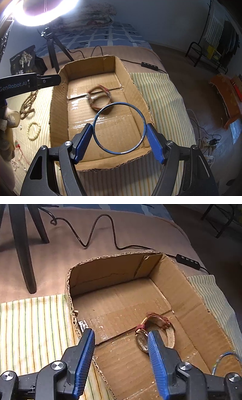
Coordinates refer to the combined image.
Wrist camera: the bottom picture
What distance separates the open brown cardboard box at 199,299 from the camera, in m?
0.237 m
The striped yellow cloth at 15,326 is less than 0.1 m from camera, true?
no
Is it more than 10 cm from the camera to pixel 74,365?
no
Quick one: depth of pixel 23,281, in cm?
23.4 cm
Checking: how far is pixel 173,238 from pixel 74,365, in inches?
17.6 in
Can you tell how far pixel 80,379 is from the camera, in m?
0.074 m
